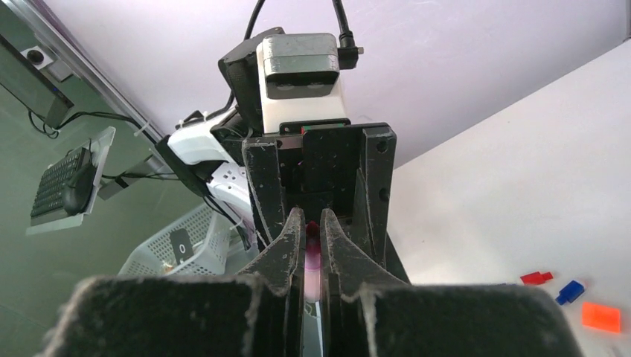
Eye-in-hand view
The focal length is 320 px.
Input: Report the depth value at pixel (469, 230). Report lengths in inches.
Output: 20.4 inches from the camera.
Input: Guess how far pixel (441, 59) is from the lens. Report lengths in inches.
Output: About 27.4 inches.
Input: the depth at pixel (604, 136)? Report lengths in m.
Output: Its depth is about 0.512 metres.
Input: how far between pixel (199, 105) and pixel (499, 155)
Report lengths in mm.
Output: About 614 millimetres, straight-line.
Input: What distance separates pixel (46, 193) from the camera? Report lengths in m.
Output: 0.708 metres.
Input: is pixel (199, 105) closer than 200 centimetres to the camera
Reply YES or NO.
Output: YES
